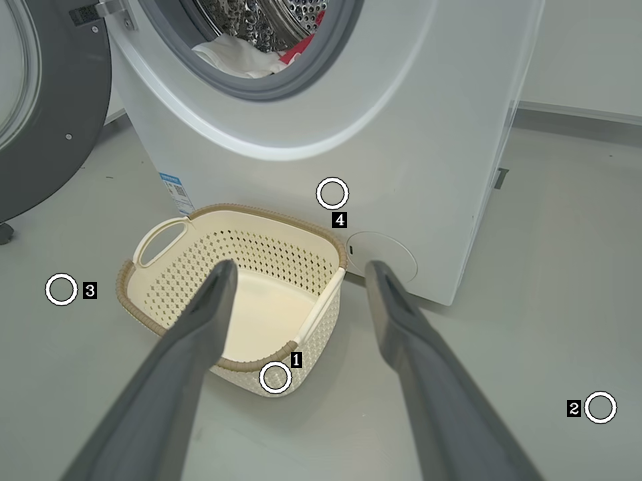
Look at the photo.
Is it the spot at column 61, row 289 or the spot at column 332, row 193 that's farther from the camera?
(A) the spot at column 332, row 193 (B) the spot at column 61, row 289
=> B
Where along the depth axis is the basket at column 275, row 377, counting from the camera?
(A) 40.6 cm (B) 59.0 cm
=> A
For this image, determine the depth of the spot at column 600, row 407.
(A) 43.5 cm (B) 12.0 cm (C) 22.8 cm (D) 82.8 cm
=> A
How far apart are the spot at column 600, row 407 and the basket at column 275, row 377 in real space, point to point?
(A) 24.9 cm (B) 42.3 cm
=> B
